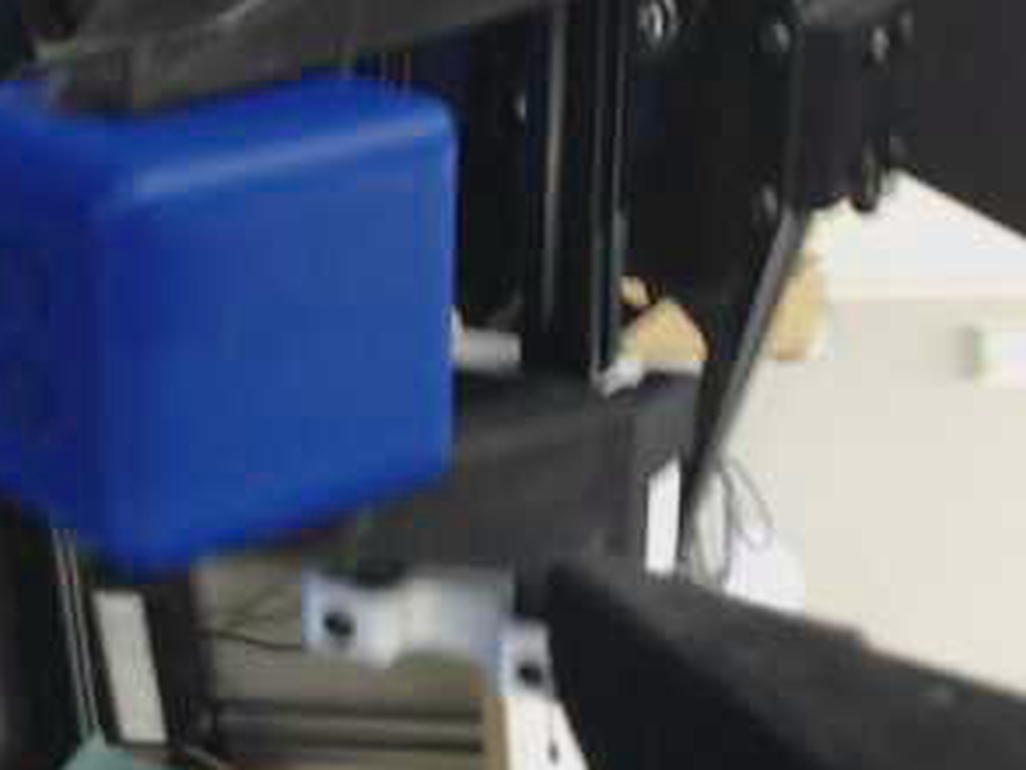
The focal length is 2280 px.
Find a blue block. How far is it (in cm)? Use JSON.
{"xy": [194, 299], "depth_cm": 20.9}
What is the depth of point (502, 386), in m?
0.287
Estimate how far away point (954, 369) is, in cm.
298.1
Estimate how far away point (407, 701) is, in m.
2.645
